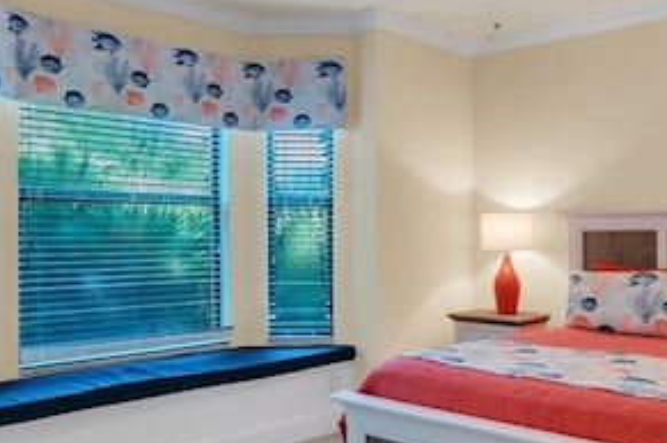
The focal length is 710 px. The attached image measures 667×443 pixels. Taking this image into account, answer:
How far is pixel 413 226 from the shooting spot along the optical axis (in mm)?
4756

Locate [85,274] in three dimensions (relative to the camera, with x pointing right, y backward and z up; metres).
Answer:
(-1.34, -3.93, -0.29)

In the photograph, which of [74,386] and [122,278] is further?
[122,278]

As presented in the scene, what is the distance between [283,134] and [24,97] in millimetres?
1643

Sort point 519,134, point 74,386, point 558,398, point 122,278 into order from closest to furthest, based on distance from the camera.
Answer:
1. point 558,398
2. point 74,386
3. point 122,278
4. point 519,134

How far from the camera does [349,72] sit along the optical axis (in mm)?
4611

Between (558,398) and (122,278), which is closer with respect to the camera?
(558,398)

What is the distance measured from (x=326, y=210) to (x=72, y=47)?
1.81m

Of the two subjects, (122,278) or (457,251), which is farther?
(457,251)

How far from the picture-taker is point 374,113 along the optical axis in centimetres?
451

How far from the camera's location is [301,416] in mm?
4317

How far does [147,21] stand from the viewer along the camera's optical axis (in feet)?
13.8

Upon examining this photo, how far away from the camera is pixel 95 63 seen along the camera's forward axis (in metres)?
3.87

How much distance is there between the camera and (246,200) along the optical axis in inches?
182

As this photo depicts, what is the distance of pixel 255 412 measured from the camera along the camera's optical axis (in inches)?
161

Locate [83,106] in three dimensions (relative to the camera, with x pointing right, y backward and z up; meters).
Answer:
(-1.32, -3.82, 0.61)

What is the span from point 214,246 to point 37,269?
110 cm

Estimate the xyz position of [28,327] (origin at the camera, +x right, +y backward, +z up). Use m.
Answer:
(-1.56, -3.71, -0.54)

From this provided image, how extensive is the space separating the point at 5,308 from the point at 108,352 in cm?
62

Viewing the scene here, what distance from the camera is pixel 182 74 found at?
13.9 feet

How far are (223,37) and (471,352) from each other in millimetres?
2559

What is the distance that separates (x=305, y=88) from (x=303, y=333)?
1589mm

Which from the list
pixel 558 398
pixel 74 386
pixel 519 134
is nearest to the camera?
pixel 558 398
